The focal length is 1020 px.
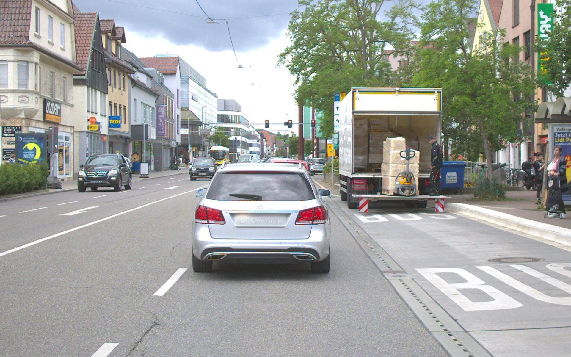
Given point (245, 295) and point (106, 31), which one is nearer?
point (245, 295)

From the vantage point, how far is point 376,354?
8.06m

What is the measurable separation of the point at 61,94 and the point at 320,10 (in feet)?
87.1

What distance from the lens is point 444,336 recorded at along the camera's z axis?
29.3 feet

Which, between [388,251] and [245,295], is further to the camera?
[388,251]

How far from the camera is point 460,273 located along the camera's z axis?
13.9 m

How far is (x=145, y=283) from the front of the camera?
12656mm

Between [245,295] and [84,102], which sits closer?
[245,295]

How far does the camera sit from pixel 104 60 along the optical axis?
72.7m

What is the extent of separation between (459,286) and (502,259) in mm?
2990

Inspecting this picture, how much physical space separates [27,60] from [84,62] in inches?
499

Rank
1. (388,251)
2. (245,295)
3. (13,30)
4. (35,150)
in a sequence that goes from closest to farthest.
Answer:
(245,295) → (388,251) → (35,150) → (13,30)

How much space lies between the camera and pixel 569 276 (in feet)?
42.5

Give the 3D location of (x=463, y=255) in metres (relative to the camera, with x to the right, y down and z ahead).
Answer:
(2.84, 1.27, 16.08)

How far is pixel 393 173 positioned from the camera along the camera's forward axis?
92.9 feet

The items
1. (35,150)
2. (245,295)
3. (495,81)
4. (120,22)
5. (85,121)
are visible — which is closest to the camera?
(245,295)

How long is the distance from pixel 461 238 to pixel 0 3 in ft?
131

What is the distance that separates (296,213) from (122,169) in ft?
115

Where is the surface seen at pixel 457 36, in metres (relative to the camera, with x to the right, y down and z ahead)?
(5.90, -4.67, 34.60)

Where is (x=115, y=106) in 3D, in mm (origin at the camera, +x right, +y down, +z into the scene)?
(-12661, -5147, 76770)

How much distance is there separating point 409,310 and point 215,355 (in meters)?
3.09

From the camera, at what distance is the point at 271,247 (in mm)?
12301

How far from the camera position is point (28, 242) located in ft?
57.7
